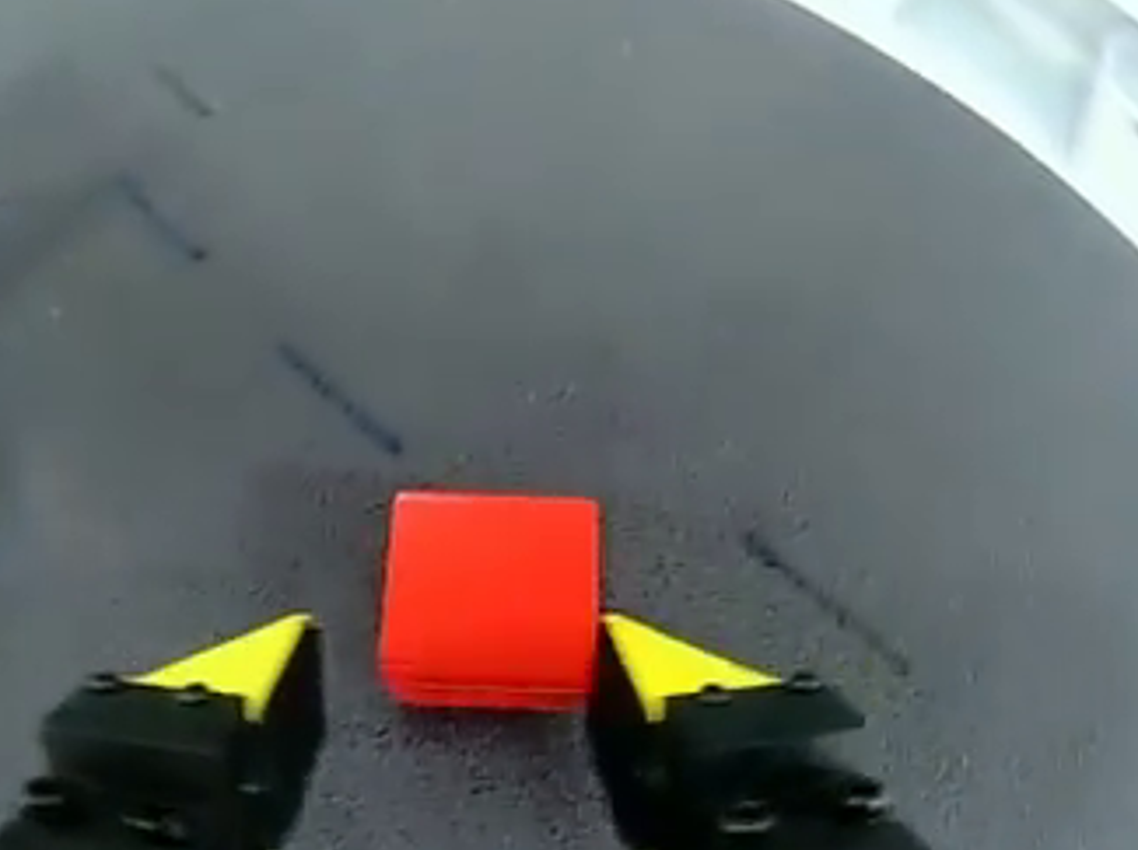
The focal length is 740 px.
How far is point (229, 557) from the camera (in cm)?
13.3
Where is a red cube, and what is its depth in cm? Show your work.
Position in the image: (495, 575)
Edges: (383, 601), (597, 601)
Size in the image = 597 − 383 = 214 px
True size ≈ 3.0 cm
Distance from the camera = focal length × true size ÷ size in the image = 740 × 3.0 ÷ 214 = 10.4 cm
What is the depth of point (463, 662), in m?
0.097
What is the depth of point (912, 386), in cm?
15.1
